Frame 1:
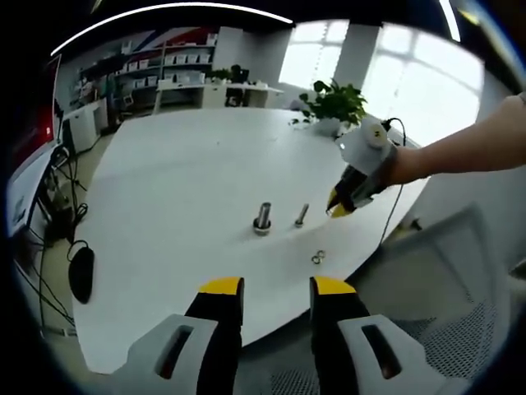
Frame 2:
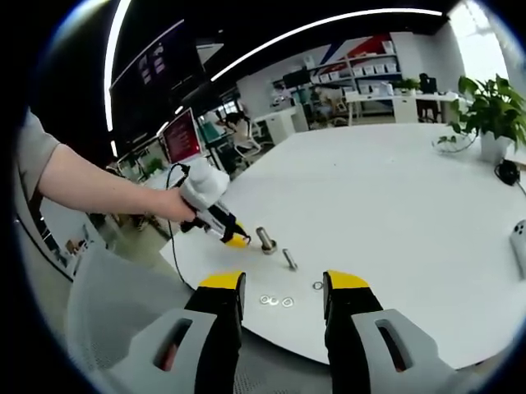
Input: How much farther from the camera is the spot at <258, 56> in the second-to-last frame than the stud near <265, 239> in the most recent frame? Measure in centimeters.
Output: 363.7 centimeters
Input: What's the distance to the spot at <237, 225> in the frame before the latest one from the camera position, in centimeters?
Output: 34.6 centimeters
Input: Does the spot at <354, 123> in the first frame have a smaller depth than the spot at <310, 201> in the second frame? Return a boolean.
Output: false
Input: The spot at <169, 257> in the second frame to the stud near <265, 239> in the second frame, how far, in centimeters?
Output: 38.9 centimeters
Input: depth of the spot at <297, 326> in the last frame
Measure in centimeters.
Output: 22.0 centimeters
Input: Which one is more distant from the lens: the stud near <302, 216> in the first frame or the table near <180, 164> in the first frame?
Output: the table
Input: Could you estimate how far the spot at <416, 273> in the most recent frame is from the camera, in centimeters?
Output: 20.6 centimeters
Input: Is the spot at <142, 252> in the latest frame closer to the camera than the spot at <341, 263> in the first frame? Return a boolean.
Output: false
